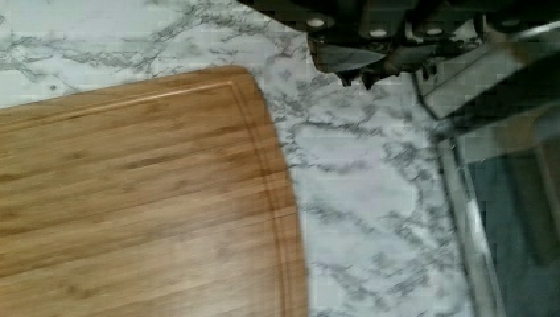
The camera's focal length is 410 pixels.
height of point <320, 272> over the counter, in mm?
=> Point <320, 272> is 0 mm above the counter.
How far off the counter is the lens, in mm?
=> The camera is 428 mm above the counter.
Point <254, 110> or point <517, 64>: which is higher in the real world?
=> The one that's higher is point <517, 64>.
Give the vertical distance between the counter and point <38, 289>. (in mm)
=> Point <38, 289> is 16 mm above the counter.
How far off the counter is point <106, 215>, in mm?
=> Measured up from the counter, point <106, 215> is at 18 mm.
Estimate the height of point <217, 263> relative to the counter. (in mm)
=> Relative to the counter, the height of point <217, 263> is 17 mm.
